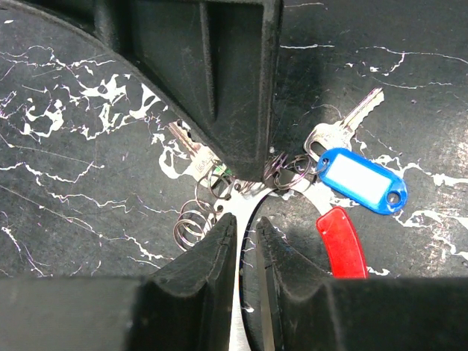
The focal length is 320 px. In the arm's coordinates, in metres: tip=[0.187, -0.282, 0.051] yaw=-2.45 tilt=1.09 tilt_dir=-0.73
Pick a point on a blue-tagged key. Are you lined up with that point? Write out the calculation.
Blue-tagged key: pixel (361, 179)
Where the gripper would land if lowered straight down: (263, 225)
Error right in the picture ≈ 0.054 m
Error up in the picture ≈ 0.023 m
Picture right, in the arm's axes = (cos(yaw), sin(yaw)) = (cos(-2.45), sin(-2.45)) = (-0.770, -0.638)
Picture up, in the arm's axes = (-sin(yaw), cos(yaw)) = (0.638, -0.770)
Move = error right × picture right + error up × picture up = 0.054 × (-0.770, -0.638) + 0.023 × (0.638, -0.770) = (-0.027, -0.052) m
New position = tip + move = (0.187, -0.282) + (-0.027, -0.052) = (0.160, -0.334) m
Distance to move = √((-0.027)² + (-0.052)²) = 0.059 m
Lined up (within 0.02 m)? 0.059 ≥ 0.02, so no
